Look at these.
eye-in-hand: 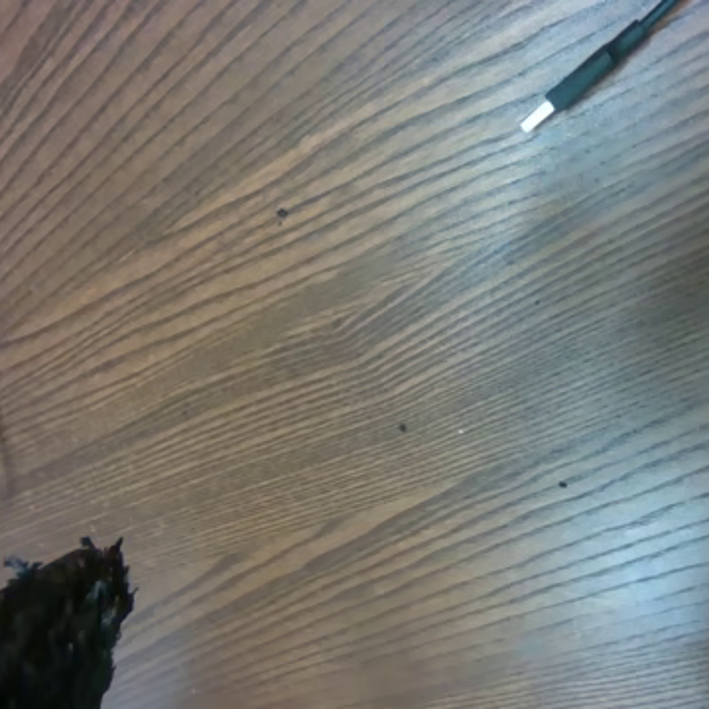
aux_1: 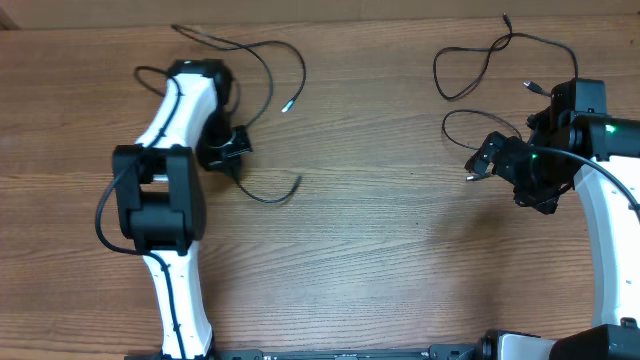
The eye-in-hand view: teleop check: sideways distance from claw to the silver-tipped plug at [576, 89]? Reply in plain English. The TCP must translate sideways to align with the silver-tipped plug at [576, 89], by 1.8 inches right.
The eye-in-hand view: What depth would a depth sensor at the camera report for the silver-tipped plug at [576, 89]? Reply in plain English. The z-distance from the camera to the silver-tipped plug at [576, 89] is 8.8 inches.
